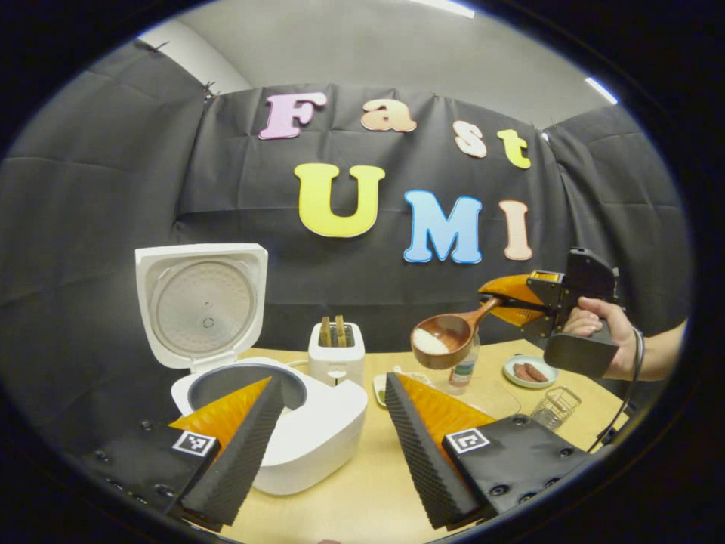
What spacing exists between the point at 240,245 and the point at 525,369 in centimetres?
92.4

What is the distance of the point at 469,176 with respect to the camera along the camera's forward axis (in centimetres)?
95.5

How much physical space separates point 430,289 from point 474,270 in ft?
0.765

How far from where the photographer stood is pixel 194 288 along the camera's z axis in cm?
33.7

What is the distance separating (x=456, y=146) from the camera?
93.8 cm

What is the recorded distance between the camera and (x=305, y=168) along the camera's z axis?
86.1 cm

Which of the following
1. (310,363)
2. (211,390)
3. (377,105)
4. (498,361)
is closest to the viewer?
(211,390)

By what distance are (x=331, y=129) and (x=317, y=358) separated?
993mm

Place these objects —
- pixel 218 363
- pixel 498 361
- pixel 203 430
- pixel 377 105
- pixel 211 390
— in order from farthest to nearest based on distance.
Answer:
1. pixel 377 105
2. pixel 498 361
3. pixel 218 363
4. pixel 211 390
5. pixel 203 430

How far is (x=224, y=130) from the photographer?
0.783 meters

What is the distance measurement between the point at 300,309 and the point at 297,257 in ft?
0.755

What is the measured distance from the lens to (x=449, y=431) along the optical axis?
7.5 centimetres

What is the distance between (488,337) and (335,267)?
77.9cm

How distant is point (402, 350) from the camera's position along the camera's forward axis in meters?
0.973

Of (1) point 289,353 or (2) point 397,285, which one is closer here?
(1) point 289,353

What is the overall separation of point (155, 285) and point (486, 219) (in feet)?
3.835

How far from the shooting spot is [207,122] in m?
0.754

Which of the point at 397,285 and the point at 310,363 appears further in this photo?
the point at 397,285

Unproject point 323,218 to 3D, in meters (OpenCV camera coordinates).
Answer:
(-0.145, -0.232, 0.891)

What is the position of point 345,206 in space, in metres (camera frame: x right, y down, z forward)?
(-0.062, -0.290, 0.908)

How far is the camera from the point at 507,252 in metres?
1.000

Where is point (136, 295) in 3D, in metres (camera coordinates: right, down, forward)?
(-0.804, 0.094, 0.576)

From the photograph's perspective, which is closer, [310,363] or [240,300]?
[240,300]
